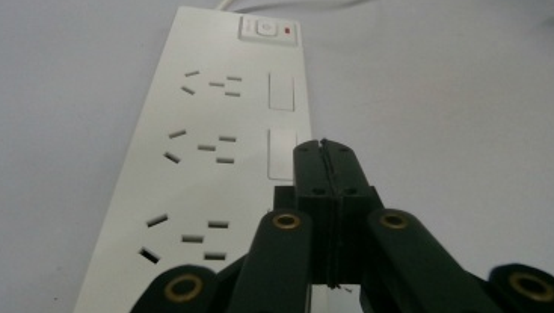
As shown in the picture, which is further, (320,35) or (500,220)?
(320,35)

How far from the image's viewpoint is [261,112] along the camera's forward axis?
0.17m

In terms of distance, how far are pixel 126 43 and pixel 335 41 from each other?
0.16m

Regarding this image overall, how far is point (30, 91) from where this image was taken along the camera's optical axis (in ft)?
0.63

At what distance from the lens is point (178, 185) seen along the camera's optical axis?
0.14 metres

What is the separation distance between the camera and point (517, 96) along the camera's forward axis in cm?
25.7

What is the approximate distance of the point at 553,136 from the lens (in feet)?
0.76

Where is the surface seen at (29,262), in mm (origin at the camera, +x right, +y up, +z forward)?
(-101, -43, 137)

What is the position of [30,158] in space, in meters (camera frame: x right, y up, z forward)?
(-0.122, -0.001, 0.166)

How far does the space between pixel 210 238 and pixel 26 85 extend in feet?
0.51

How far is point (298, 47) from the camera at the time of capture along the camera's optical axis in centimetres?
21.3

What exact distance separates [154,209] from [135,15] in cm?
18.4

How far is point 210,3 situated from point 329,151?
0.23m

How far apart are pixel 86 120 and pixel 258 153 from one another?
0.10 metres

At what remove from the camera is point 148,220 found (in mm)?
129

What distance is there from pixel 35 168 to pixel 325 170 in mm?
149

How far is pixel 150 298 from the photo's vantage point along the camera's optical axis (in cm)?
5.7

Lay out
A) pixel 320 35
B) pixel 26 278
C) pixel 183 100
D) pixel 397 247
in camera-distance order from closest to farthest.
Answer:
1. pixel 397 247
2. pixel 26 278
3. pixel 183 100
4. pixel 320 35

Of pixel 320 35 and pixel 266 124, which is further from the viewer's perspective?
pixel 320 35

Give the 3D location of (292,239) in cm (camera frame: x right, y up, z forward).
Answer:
(0.3, -1.7, 6.8)

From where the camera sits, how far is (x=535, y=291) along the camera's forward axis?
0.188 ft

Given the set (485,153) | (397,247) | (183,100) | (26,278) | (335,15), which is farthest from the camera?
(335,15)
